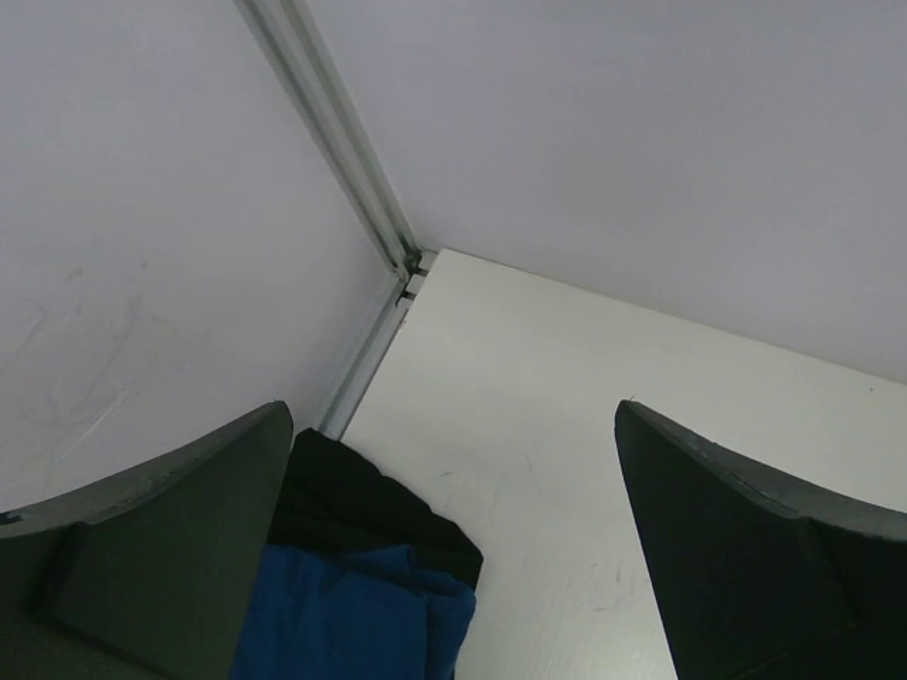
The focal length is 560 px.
how far is the black t-shirt at pixel column 362, row 496 in front of gripper along the direction its pointing
a. 24.1 centimetres
b. 6.0 centimetres
c. 12.0 centimetres
d. 3.0 centimetres
=> c
How far forward until the jaws are level with the blue t-shirt at pixel column 356, row 624?
a. 4.5 centimetres
b. 2.1 centimetres
c. 1.0 centimetres
=> c
What side-to-side motion aligns the claw with the blue t-shirt at pixel column 356, row 624?
a. 6.5 centimetres to the right
b. 6.5 centimetres to the left
=> b
How far left or right of the fingertips is the black t-shirt at pixel column 362, row 496?
a. 7.9 centimetres to the right
b. 7.9 centimetres to the left
=> b
